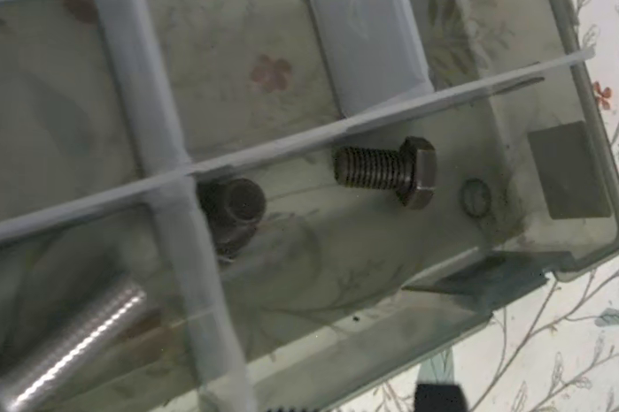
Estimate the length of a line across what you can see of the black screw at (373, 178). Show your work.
Actual size: about 3.5 cm
Endpoints: (339, 183), (437, 169)
Apparent size = sqrt((437 - 339)^2 + (183 - 169)^2) = 99 px
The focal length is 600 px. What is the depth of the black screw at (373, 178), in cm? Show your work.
Depth = focal length * actual size / apparent size = 600 * 3.5 / 99 = 21.2 cm
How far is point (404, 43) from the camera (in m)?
0.177
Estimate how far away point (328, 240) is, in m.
0.211
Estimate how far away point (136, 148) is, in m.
0.187
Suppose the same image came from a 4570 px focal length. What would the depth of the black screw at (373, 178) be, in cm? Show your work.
Depth = focal length * actual size / apparent size = 4570 * 3.5 / 99 = 161.6 cm
